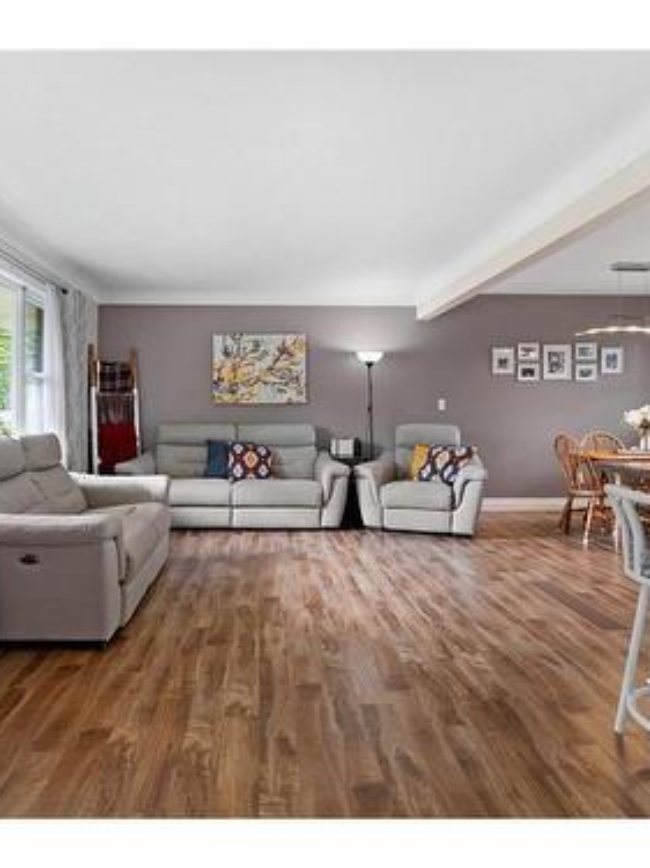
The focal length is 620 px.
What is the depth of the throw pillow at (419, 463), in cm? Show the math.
Edges: (423, 443), (415, 480)
Physical size ≈ 36.6 cm
Size in the image = √((423 - 415)² + (480 - 443)²) = 38 px
Distance = focal length × physical size / size in the image = 620 × 36.6 / 38 = 597.2 cm
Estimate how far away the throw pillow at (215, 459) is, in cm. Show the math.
Edges: (218, 439), (216, 478)
Physical size ≈ 39.1 cm
Size in the image = √((218 - 216)² + (478 - 439)²) = 39 px
Distance = focal length × physical size / size in the image = 620 × 39.1 / 39 = 621.6 cm
